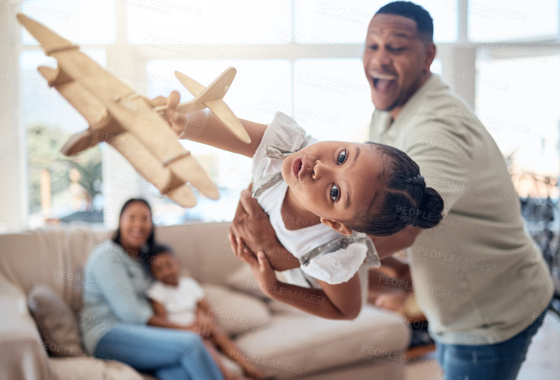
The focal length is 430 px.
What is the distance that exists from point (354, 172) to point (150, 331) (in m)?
1.54

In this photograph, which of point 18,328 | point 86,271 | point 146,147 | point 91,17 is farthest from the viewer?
point 91,17

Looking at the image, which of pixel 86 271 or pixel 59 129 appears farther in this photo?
pixel 59 129

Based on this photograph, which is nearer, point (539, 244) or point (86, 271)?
point (86, 271)

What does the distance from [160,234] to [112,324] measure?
23.5 inches

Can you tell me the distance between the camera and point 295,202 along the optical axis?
672 millimetres

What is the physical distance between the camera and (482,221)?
2.82 feet

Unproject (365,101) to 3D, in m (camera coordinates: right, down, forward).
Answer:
(0.48, -0.49, 2.39)

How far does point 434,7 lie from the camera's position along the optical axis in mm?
2558

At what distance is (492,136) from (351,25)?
1.96m

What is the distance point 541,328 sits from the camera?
9.87ft

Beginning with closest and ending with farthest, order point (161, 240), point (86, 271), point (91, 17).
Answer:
point (86, 271) < point (161, 240) < point (91, 17)

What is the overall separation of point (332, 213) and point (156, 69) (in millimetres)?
2201

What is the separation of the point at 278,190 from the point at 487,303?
1.85 ft

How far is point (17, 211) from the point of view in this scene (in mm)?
3049

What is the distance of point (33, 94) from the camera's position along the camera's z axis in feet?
9.66

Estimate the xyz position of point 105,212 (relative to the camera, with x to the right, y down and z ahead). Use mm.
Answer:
(-1292, 164, 3167)

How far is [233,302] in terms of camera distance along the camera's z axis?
89.3 inches

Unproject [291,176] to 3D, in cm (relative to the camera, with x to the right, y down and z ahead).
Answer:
(2, -2, 58)

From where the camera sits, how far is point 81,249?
2.11 metres

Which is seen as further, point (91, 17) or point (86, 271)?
point (91, 17)

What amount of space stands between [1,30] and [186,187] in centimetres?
282

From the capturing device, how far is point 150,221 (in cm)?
202
